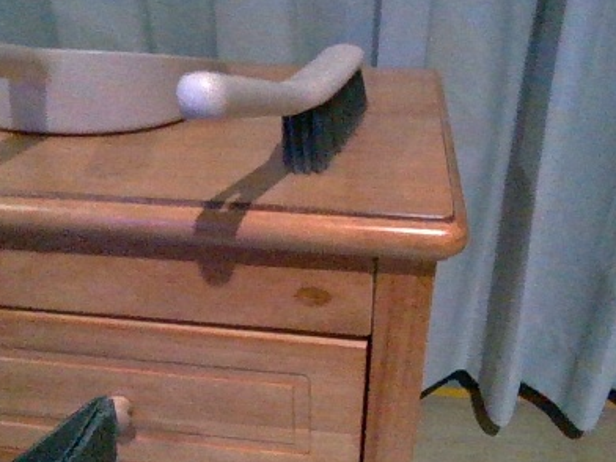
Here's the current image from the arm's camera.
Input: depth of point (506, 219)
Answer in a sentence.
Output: Point (506, 219) sits 32.8 inches from the camera.
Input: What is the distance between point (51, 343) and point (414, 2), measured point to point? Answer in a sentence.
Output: Point (51, 343) and point (414, 2) sit about 20.4 inches from each other.
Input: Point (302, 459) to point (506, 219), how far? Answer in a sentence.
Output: The distance separating point (302, 459) and point (506, 219) is roughly 19.0 inches.
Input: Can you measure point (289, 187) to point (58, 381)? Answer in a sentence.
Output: Measured point to point, point (289, 187) and point (58, 381) are 9.6 inches apart.
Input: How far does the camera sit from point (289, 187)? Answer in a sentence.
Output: The range from the camera to point (289, 187) is 15.6 inches.
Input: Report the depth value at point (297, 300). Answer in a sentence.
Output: The scene depth at point (297, 300) is 15.8 inches.
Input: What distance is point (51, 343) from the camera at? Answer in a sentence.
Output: The z-distance from the camera to point (51, 343) is 17.9 inches.
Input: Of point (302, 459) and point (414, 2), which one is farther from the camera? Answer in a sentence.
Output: Depth comparison of point (414, 2) and point (302, 459): the farther is point (414, 2).
